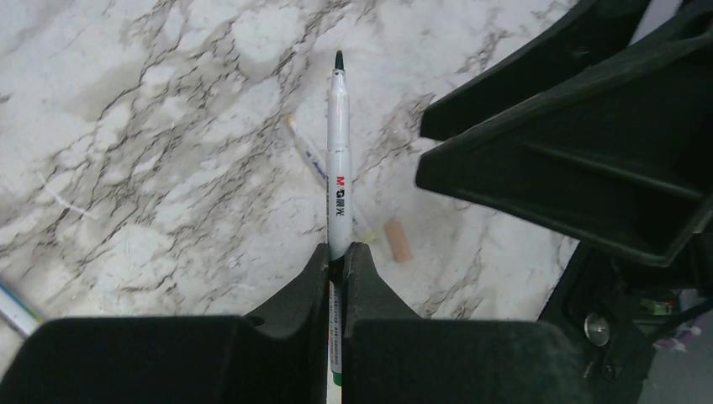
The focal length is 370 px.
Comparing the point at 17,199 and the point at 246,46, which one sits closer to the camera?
the point at 17,199

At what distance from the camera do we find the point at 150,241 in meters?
0.223

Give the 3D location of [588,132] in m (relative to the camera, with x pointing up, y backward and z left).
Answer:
(0.022, -0.108, -0.068)

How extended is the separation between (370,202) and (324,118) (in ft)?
0.249

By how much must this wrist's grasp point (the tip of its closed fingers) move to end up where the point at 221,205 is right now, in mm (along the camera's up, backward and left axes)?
(19, -95, 85)

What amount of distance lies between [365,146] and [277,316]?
234 millimetres

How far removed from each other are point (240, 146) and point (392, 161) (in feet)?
0.395

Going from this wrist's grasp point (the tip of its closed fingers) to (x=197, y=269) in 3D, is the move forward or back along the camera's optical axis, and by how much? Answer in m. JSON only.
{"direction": "forward", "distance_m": 0.080}

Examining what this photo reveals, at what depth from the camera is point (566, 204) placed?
0.120 m

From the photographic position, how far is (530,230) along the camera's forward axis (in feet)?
1.120

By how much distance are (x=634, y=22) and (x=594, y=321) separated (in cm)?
28.4

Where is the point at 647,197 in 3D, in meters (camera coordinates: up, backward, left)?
(0.003, -0.112, -0.089)

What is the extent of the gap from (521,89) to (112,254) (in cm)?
23.8

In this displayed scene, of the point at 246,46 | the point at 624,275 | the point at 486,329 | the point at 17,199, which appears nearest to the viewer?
the point at 486,329

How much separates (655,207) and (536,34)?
38.6 centimetres

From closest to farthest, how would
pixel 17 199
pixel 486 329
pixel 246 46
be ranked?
pixel 486 329, pixel 17 199, pixel 246 46

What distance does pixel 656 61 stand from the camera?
9.2cm

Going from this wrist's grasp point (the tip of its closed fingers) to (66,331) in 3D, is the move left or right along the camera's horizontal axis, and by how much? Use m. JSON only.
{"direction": "left", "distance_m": 0.019}

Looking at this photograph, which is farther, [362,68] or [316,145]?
[362,68]

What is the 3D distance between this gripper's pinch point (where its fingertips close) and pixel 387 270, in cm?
13.4

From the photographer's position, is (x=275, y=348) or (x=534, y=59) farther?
(x=534, y=59)

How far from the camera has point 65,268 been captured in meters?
0.204

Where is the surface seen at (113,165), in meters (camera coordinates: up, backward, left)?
(0.026, -0.225, 0.154)

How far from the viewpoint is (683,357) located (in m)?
0.371

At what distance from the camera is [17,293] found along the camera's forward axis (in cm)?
19.4

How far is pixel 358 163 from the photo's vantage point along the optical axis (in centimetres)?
29.0

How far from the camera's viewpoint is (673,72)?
0.317 feet
